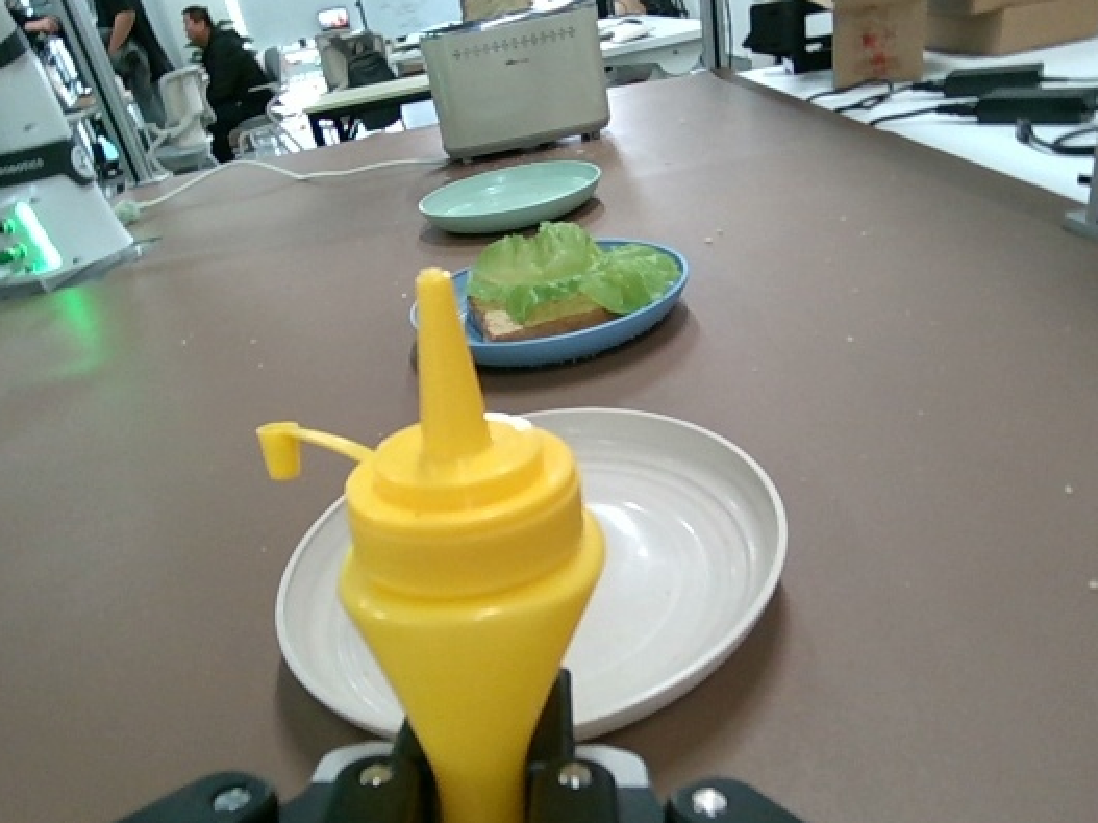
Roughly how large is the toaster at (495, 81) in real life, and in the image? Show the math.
Real span ≈ 24.7 cm
Edge pixels: (431, 93), (603, 62)
Apparent span = √((603 - 431)² + (93 - 62)²) = 175 px
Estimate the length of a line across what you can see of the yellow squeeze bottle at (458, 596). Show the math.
Real span ≈ 3.6 cm
Edge pixels: (360, 631), (602, 547)
Apparent span = √((602 - 360)² + (631 - 547)²) = 256 px
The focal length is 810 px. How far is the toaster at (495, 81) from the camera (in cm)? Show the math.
Distance from the camera = focal length × real span / apparent span = 810 × 24.7 / 175 = 114.3 cm
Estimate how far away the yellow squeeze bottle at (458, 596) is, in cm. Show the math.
Distance from the camera = focal length × real span / apparent span = 810 × 3.6 / 256 = 11.4 cm
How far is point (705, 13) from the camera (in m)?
1.556
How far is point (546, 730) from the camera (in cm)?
13.1
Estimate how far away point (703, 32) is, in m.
1.580
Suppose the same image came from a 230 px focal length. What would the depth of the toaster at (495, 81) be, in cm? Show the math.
Distance from the camera = focal length × real span / apparent span = 230 × 24.7 / 175 = 32.5 cm
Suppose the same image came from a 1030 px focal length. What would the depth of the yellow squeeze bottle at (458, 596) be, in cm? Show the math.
Distance from the camera = focal length × real span / apparent span = 1030 × 3.6 / 256 = 14.5 cm
